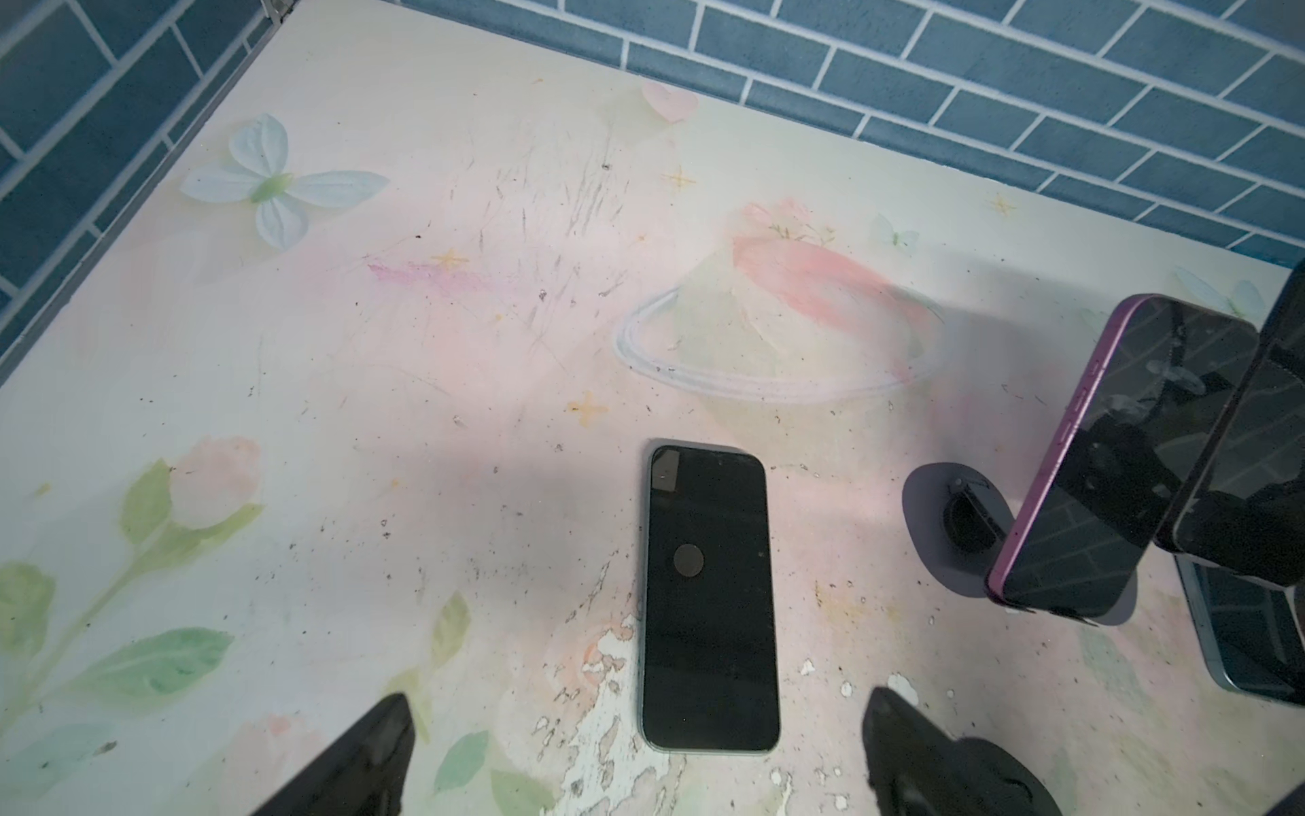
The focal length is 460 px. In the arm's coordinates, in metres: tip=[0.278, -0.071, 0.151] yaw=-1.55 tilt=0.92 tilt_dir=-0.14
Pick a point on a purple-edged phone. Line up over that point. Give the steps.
Purple-edged phone: at (1171, 358)
Going straight down, the gripper lands at: (569, 691)
Gap right in the image ≈ 0.252 m
Gap up in the image ≈ 0.125 m
Image right, in the arm's axes = (cos(yaw), sin(yaw)) = (cos(-1.55), sin(-1.55)) = (0.021, -1.000)
Image up, in the arm's axes = (-sin(yaw), cos(yaw)) = (1.000, 0.021)
Move = gap right * image right + gap up * image up = 0.252 * (0.021, -1.000) + 0.125 * (1.000, 0.021) = (0.130, -0.249) m
New position = tip + move = (0.278, -0.071) + (0.130, -0.249) = (0.408, -0.320) m
Length of the move = sqrt(0.130^2 + (-0.249)^2) = 0.281 m
Already lined up (within 0.02 m)? 0.281 >= 0.02, so no
